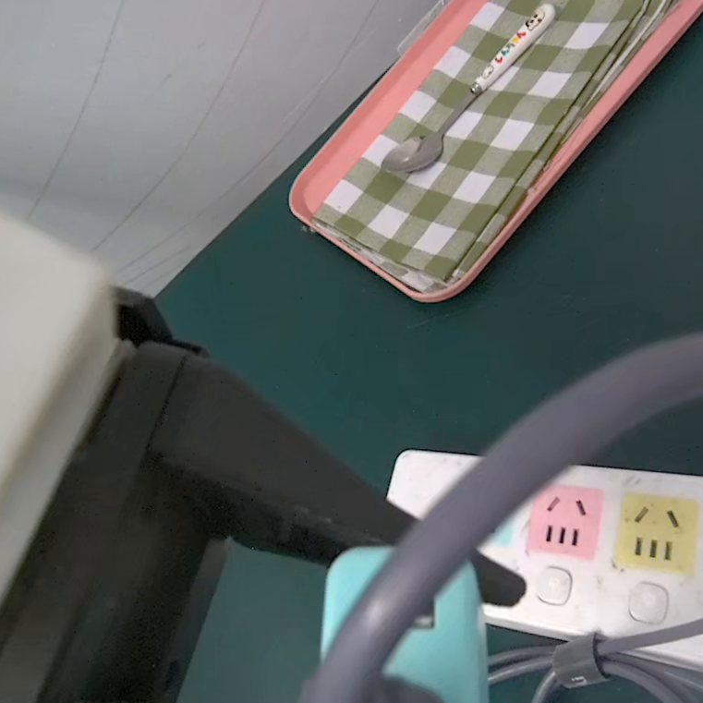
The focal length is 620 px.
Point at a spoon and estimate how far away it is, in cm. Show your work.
Pixel: (420, 148)
Endpoints: (395, 173), (547, 27)
Span in pixels = sqrt((547 - 395)**2 + (173 - 27)**2) = 211 px
True span ~ 16.4 cm
Depth = focal length * true span / span in pixels = 620 * 16.4 / 211 = 48.2 cm
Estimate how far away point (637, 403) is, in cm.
6.6
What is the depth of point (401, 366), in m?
0.436
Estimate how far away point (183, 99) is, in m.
0.565
